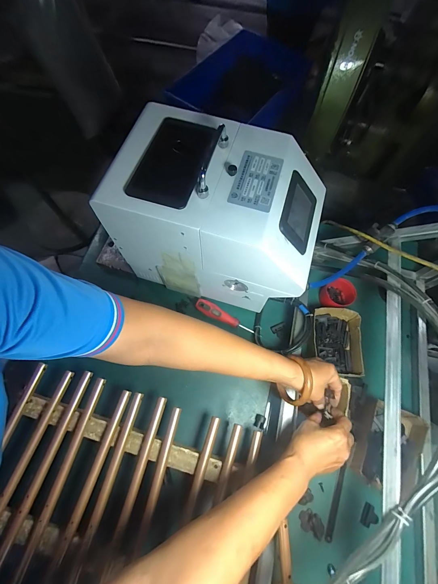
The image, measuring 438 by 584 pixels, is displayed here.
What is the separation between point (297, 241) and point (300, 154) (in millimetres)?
149

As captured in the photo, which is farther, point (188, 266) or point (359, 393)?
point (359, 393)

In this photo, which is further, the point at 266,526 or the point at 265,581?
the point at 265,581

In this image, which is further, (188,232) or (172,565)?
(188,232)

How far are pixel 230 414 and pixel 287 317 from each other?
0.795ft

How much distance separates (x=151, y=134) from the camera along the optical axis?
420 mm

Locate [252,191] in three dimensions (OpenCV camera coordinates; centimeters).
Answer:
(4.8, -14.5, 38.2)

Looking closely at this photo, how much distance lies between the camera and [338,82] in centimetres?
54.4

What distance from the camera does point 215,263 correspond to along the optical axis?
1.422ft

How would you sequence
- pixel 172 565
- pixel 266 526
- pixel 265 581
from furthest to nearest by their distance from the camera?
pixel 265 581 → pixel 266 526 → pixel 172 565

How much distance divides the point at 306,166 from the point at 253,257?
0.659 feet

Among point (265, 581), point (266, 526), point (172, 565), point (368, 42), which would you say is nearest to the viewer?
point (172, 565)

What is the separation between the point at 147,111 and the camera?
44.1 centimetres

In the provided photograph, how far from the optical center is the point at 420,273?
0.623m

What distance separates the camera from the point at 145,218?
37.1 cm

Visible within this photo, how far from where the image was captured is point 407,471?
1.533ft

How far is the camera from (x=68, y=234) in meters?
1.658

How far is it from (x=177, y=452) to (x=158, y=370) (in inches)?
6.39

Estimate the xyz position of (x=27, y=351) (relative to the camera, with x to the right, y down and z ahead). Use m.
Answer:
(-0.176, 0.055, 0.243)

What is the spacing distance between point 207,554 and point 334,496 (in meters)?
0.333

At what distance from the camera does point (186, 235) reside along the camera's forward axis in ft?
1.241

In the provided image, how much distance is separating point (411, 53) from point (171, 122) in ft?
2.101

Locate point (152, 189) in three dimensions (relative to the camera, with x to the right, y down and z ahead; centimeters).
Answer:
(-9.5, -14.6, 37.5)
